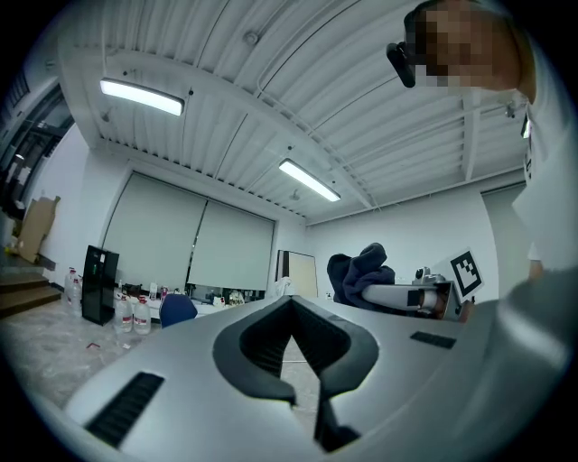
[request] Tell me the distance from the viewpoint to pixel column 317, row 281. A rough figure will do.
[reply] 354cm.
[request] Which is further off, pixel column 360, row 204 or pixel column 274, row 173?
[reply] Pixel column 360, row 204.
[request] Does pixel column 226, row 189 lie farther from the camera than pixel column 198, row 148? Answer yes or no.
[reply] Yes.
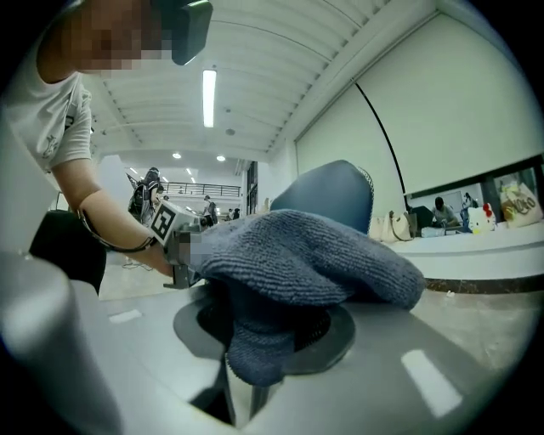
[request] Tell me the distance from the viewpoint to pixel column 172, row 117. A rough figure will do.
[reply] 206cm.
[request] Which is further off, pixel column 320, row 122 or pixel column 191, row 128?
[reply] Pixel column 191, row 128.
[request] Does pixel column 256, row 108 lie farther from the camera than pixel column 371, row 184? Answer yes or no.
[reply] Yes.
